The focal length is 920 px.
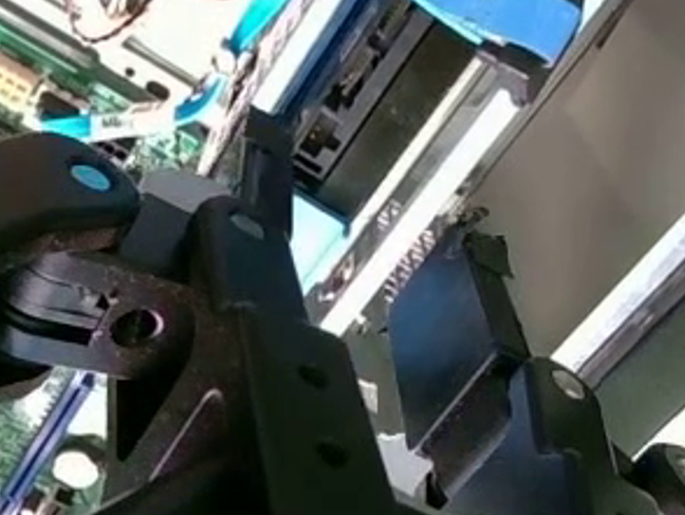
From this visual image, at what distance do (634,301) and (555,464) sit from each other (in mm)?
93

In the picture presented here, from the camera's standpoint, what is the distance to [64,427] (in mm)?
392

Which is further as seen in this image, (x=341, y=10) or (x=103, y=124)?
(x=103, y=124)

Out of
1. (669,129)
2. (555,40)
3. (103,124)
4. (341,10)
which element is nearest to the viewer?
(555,40)

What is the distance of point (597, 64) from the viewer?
0.31m

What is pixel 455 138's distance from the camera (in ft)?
0.61

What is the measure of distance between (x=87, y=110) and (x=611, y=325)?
20.8cm

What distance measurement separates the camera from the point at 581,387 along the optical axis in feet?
0.41

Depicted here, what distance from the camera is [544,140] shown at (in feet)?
1.05

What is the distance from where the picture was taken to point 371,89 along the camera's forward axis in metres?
0.18

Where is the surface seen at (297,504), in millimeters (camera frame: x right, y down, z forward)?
(-4, 20, 73)

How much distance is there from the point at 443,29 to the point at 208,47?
0.17 metres

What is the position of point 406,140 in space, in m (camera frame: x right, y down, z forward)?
(0.013, -0.023, 0.187)

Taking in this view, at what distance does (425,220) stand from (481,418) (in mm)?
73

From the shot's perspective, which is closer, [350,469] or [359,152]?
[350,469]

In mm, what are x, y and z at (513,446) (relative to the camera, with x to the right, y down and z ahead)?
(21, 23, 114)

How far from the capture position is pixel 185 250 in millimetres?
113

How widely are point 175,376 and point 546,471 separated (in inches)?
1.78

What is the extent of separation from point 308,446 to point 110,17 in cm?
26.0

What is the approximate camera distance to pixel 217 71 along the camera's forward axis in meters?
0.26

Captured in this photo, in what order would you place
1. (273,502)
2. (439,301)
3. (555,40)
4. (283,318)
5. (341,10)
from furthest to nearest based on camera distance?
(341,10), (439,301), (555,40), (283,318), (273,502)

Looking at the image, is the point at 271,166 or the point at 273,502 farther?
the point at 271,166

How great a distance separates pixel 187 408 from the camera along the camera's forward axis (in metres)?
0.10
